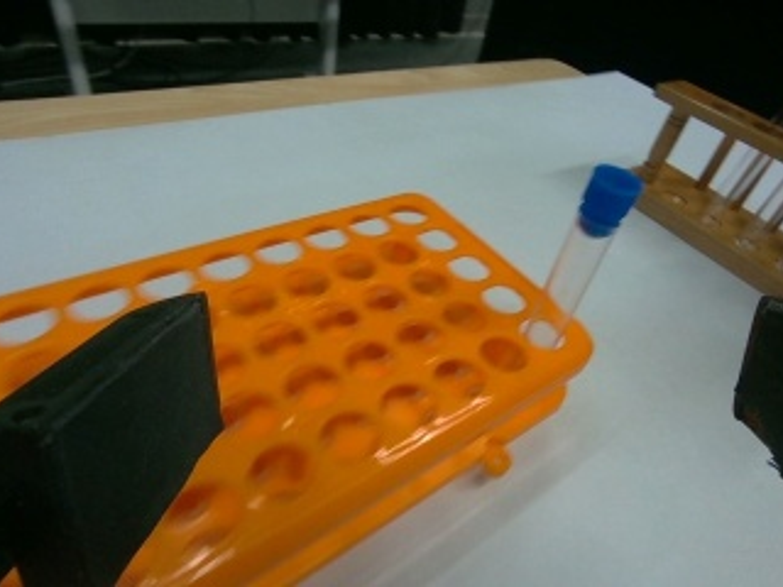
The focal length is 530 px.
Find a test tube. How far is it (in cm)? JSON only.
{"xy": [615, 187], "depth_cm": 16.1}
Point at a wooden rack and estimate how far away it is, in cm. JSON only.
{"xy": [679, 194], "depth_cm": 40.2}
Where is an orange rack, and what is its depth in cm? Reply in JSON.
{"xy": [385, 375], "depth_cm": 18.3}
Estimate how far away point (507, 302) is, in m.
0.228
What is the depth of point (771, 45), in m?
0.909
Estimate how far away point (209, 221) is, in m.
0.300
